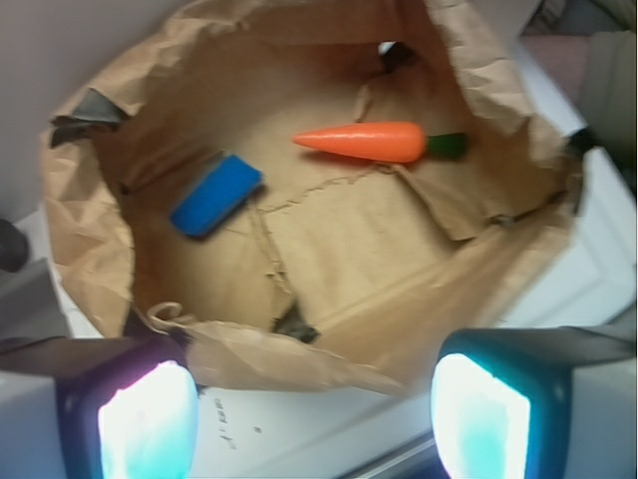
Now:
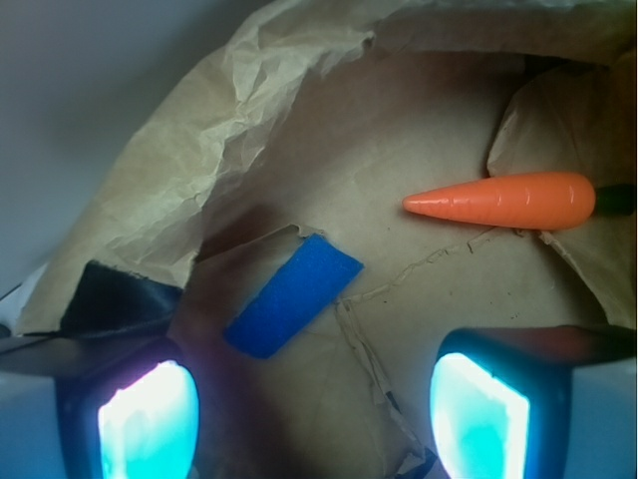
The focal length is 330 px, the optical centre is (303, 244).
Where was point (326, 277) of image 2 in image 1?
[238, 180]
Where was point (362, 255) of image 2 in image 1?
[272, 182]
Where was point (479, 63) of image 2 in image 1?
[353, 63]
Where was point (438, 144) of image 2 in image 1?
[327, 114]
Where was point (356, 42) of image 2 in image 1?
[231, 22]
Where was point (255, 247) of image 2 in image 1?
[201, 172]
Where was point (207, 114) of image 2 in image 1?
[156, 41]
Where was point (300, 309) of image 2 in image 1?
[219, 200]
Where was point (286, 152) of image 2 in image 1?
[226, 111]
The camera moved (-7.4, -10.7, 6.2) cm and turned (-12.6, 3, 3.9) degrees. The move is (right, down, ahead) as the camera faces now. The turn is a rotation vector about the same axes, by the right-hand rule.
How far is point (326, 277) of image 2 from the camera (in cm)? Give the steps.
In image 1: (238, 180)
Lens distortion: small
Without the rotation = (238, 180) rotated by (12.6, -3, -3.9) degrees = (207, 104)
Parallax in y = 104 - 277 = -173 px
Pixels from centre = 104 - 244 = -140 px
Depth = (focal length · move down - pixels from centre · move ahead) / parallax = (330 · (-10.7) - (-140) · 6.2) / (-173) = (-3531 - (-868)) / (-173) = -2663 / (-173) = 15.4 cm
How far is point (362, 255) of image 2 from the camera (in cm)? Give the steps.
In image 1: (272, 182)
Lens distortion: small
Without the rotation = (272, 182) rotated by (12.6, -3, -3.9) degrees = (245, 105)
Parallax in y = 105 - 255 = -150 px
Pixels from centre = 105 - 244 = -139 px
Depth = (focal length · move down - pixels from centre · move ahead) / parallax = (330 · (-10.7) - (-139) · 6.2) / (-150) = (-3531 - (-861.8)) / (-150) = -2669.2 / (-150) = 17.8 cm
